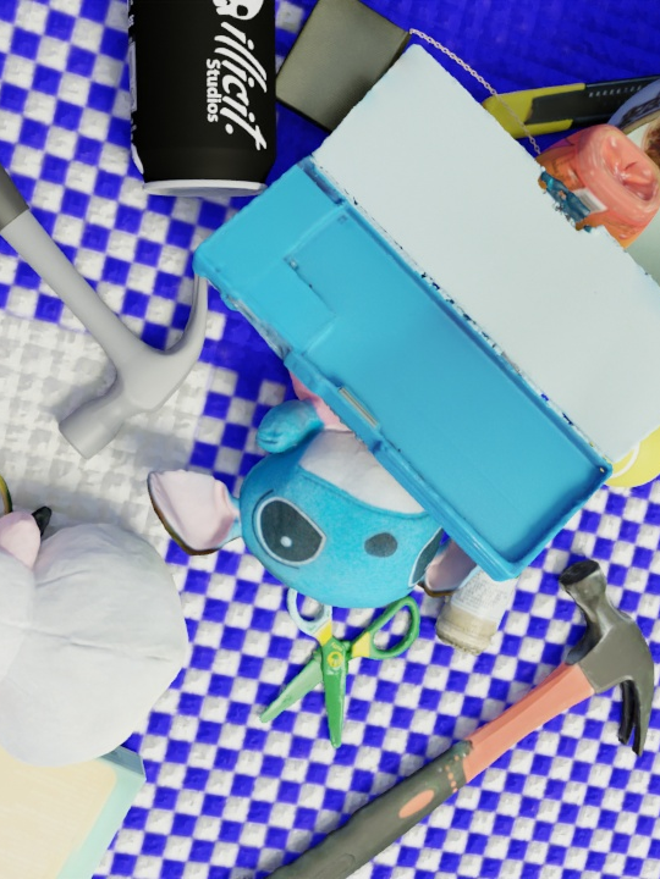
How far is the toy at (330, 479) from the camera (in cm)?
65.9
